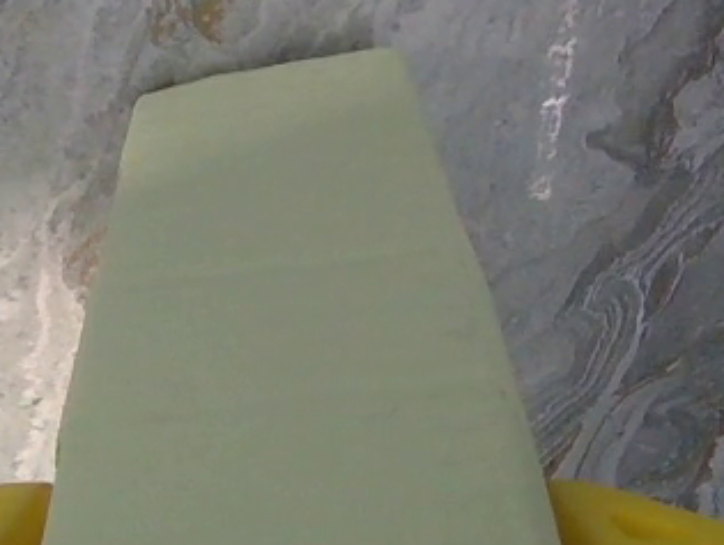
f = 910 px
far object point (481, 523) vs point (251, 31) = Point (251, 31).
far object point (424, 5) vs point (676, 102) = Point (676, 102).
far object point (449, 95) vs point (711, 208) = Point (711, 208).
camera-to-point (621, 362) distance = 19.3 cm.
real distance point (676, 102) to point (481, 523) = 10.3 cm.
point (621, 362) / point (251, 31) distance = 11.0 cm.
